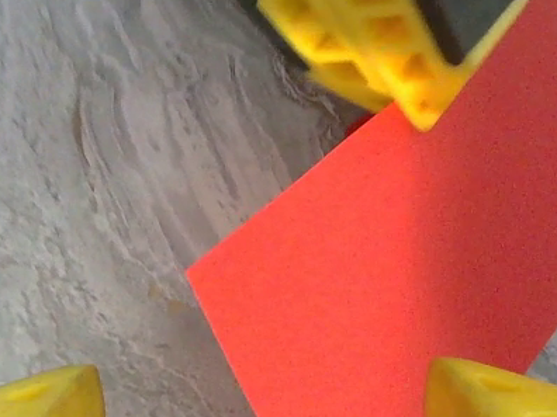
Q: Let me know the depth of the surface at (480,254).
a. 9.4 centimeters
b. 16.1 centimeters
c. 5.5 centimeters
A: b
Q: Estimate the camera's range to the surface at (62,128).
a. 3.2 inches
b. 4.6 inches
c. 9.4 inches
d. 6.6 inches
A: d
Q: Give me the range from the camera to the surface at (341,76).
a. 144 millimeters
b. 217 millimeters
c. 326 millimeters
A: a
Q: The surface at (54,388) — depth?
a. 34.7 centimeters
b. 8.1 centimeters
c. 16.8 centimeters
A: b
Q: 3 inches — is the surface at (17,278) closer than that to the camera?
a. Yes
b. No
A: b
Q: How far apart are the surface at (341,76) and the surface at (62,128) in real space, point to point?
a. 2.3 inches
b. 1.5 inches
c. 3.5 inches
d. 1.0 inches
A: c
